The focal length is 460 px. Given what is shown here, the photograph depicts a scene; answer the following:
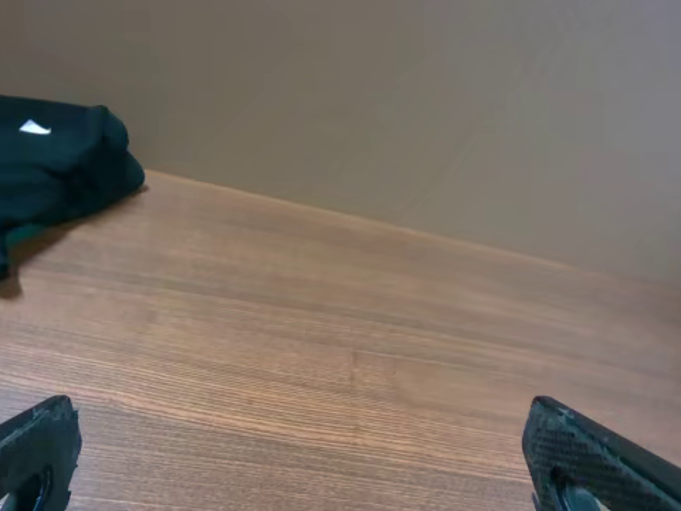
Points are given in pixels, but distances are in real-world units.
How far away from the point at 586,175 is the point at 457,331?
1.035ft

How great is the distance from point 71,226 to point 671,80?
26.88 inches

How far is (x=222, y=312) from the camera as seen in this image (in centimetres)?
38.4

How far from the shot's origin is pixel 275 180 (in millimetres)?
608

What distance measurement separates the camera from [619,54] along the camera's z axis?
54.2cm

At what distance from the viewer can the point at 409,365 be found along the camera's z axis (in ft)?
1.294

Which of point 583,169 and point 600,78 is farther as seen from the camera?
point 583,169

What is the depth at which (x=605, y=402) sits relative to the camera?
427 mm

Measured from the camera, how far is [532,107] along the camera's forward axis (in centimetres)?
57.0

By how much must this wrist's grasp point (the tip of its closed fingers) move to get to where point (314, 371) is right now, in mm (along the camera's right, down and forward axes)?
(-13, 56, 262)

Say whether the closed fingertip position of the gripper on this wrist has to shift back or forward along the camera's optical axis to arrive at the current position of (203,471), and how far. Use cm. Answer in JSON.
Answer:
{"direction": "forward", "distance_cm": 16.4}

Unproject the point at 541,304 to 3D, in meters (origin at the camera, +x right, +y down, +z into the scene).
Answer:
(0.235, 0.058, 0.559)

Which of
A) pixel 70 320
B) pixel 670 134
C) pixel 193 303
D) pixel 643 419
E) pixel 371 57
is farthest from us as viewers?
pixel 670 134

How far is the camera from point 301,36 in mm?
517

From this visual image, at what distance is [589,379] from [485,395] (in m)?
0.131

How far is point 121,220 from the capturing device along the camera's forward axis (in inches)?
18.40

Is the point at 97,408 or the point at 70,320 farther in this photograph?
the point at 70,320

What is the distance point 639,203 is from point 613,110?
14.5cm

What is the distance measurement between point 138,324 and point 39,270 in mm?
105

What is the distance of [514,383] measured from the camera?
1.357 ft

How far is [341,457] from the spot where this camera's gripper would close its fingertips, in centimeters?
22.2

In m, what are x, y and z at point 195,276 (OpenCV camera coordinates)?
(-0.135, 0.019, 0.419)

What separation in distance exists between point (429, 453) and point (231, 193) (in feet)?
1.333

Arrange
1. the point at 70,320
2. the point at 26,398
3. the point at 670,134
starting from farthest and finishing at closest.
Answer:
the point at 670,134 → the point at 70,320 → the point at 26,398

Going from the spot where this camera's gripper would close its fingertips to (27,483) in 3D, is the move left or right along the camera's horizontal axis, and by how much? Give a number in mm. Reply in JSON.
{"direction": "left", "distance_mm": 47}

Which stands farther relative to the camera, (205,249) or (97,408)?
(205,249)

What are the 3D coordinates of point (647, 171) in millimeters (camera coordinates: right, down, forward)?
(395, -109, 619)
